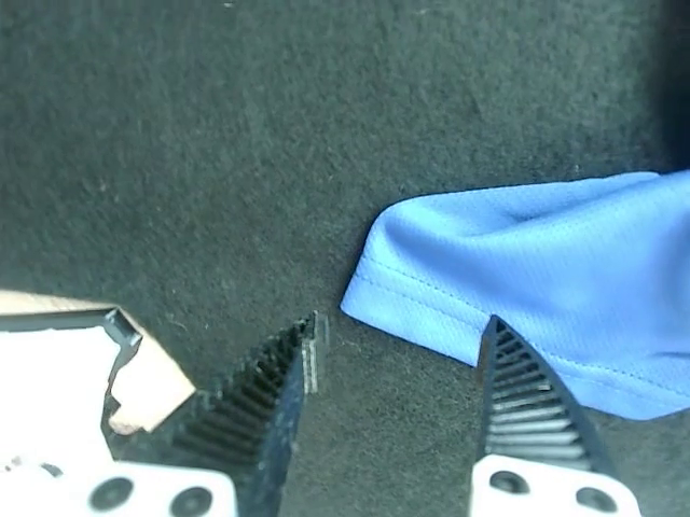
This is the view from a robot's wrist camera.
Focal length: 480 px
how far apart the blue shirt at <518, 292> and the spot at pixel <235, 51>
11.0 centimeters
which one is more distant the spot at pixel <438, 463> or the spot at pixel <412, 129>
The spot at pixel <438, 463>
Taking depth into account, what's the distance between the spot at pixel <318, 407> and the spot at pixel <549, 56>?
13.1 centimeters
What is the depth value of the blue shirt at <518, 292>?
14.8 centimeters
What's the z-distance of the spot at pixel <235, 51> from the camera?
14.1 centimeters
